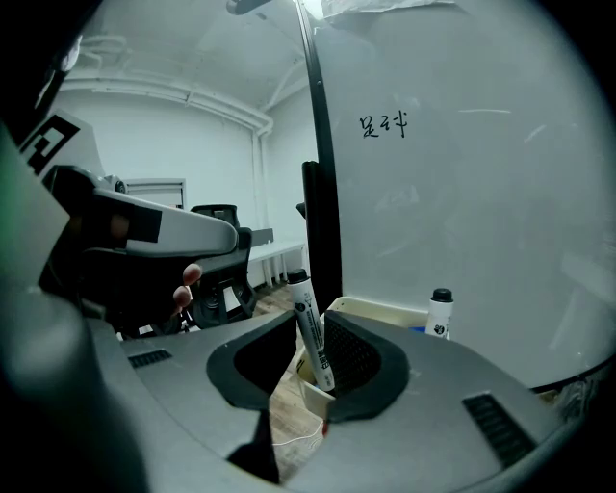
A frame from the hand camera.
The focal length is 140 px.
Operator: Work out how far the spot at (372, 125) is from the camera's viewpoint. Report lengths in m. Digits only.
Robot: 0.12
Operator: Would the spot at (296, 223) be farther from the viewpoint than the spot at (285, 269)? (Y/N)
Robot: N
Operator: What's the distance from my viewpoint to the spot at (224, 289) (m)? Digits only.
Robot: 0.87
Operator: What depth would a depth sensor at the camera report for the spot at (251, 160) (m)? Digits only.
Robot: 2.26
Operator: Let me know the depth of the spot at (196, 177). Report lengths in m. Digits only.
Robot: 1.59
